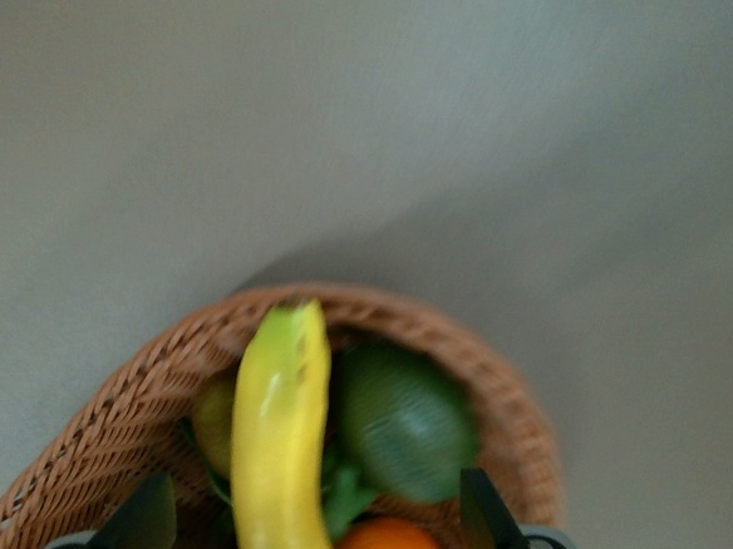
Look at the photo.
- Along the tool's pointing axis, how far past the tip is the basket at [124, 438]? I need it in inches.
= 3.5
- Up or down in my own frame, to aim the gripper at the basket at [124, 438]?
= down
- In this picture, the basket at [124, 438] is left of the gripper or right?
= left
